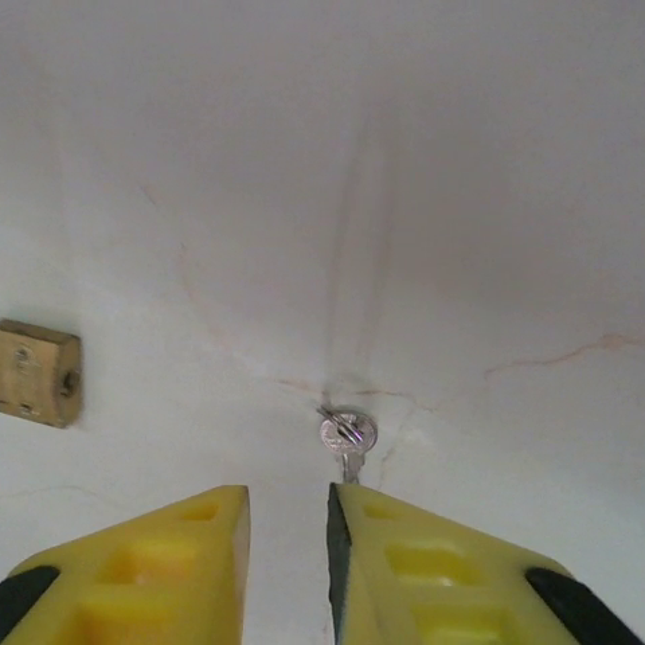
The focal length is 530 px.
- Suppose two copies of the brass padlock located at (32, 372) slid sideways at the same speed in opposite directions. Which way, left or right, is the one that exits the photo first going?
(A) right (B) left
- B
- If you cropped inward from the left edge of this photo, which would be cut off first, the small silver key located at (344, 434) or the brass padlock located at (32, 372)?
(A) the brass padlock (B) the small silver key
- A
